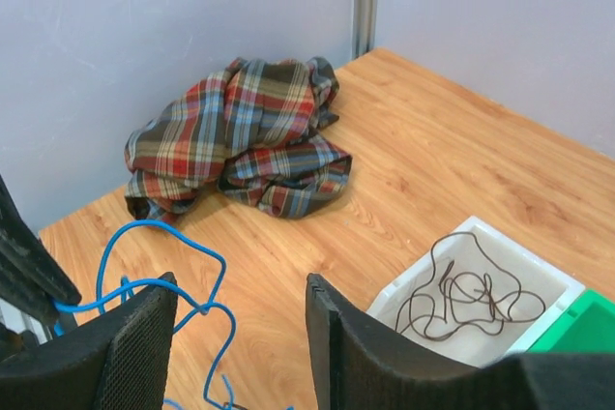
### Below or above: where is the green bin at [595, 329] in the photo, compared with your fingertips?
below

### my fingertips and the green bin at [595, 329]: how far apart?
approx. 39.9 centimeters

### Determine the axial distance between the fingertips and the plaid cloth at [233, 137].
approx. 36.5 centimeters

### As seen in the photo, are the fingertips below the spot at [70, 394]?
no

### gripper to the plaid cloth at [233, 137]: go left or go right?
left

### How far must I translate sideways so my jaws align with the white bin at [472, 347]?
right by 22.8 centimeters

